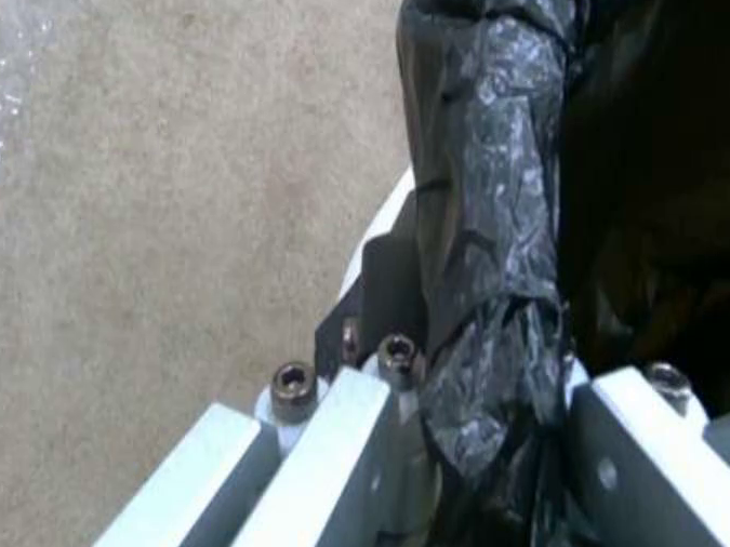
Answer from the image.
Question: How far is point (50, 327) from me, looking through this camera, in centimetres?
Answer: About 43.0 centimetres

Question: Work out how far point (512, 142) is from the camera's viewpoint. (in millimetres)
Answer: About 95 millimetres

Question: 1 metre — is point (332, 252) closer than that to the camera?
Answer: Yep

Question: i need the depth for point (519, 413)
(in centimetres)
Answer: About 8.1 centimetres

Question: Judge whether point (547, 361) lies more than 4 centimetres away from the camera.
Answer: Yep

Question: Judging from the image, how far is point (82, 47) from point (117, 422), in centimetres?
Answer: About 28.4 centimetres

